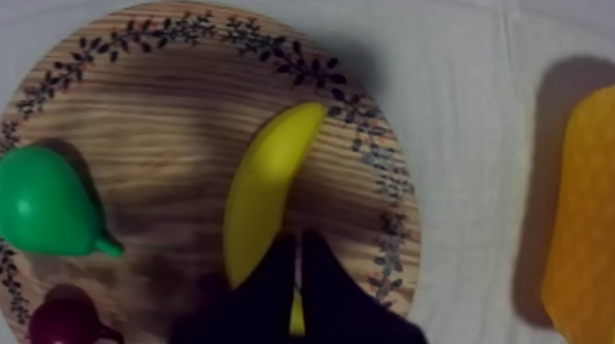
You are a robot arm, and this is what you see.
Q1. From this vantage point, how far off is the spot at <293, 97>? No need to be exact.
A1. Approximately 0.21 m

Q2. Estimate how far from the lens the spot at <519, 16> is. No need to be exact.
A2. Approximately 0.23 m

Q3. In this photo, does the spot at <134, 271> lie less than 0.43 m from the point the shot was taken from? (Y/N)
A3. Y

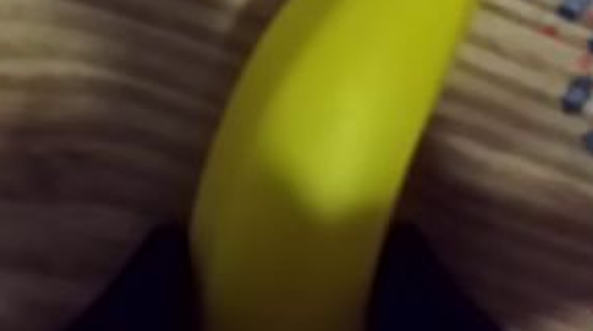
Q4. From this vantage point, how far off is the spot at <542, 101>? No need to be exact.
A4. Approximately 0.13 m

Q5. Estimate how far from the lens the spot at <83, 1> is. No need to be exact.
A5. Approximately 0.13 m

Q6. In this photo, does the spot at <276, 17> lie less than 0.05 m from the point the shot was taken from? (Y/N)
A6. N

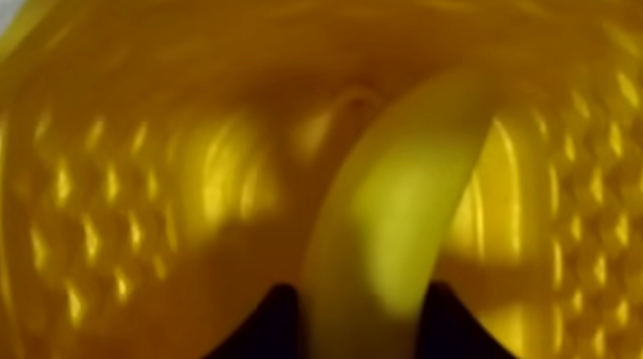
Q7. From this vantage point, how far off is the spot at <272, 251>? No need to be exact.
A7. Approximately 0.19 m

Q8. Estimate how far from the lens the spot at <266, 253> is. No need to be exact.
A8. Approximately 0.19 m

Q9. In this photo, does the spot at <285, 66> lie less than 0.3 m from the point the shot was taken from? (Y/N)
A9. Y

